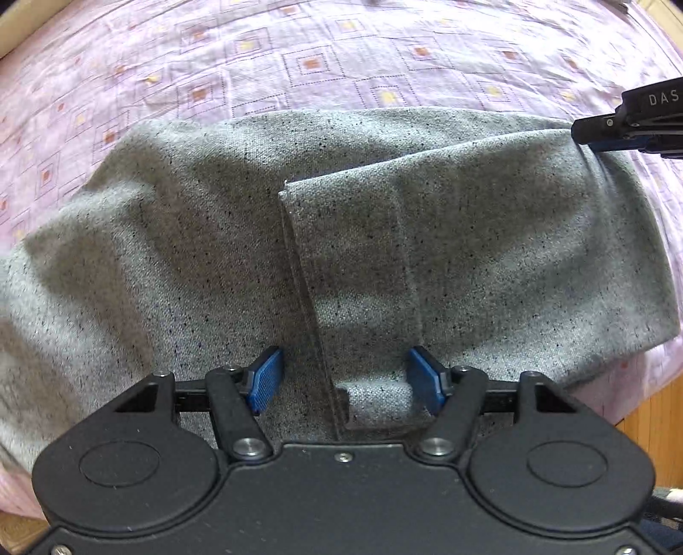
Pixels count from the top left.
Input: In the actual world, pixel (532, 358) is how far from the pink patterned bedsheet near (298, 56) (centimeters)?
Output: That's roughly 25.1 centimeters.
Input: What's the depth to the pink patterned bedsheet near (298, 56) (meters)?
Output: Around 0.189 meters.
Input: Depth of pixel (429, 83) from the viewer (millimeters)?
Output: 186 millimeters.
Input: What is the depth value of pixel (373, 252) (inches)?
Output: Roughly 5.7 inches.
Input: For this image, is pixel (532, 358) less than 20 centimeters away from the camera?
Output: Yes
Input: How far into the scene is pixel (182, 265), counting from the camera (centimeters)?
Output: Approximately 15.0 centimeters.
